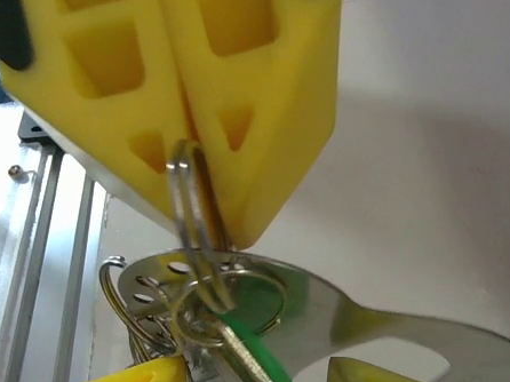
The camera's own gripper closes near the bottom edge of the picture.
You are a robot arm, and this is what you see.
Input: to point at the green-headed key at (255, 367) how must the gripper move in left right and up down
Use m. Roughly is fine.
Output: 0.00 meters to the left, 0.01 meters up
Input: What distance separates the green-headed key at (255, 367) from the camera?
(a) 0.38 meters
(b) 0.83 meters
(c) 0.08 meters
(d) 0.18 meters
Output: c
